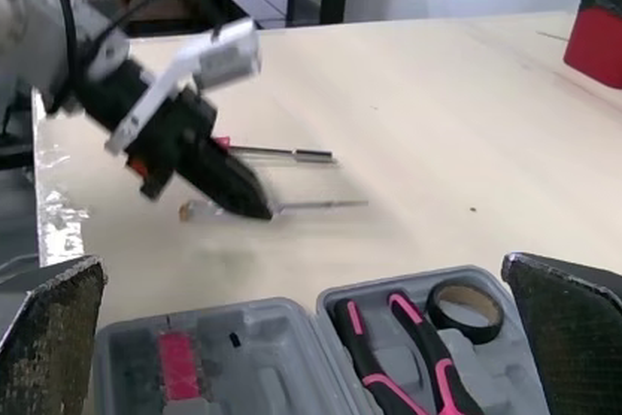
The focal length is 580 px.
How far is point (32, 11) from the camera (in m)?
0.31
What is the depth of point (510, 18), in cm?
78.0
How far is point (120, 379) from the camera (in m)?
0.31
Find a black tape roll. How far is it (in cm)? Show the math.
Position in the image: (466, 294)
Endpoints: (429, 294), (501, 325)
Size in pixels = √((501 - 429)² + (325 - 294)²) = 78 px
Actual size ≈ 4.3 cm
Depth = focal length × actual size / size in pixels = 580 × 4.3 / 78 = 32.0 cm
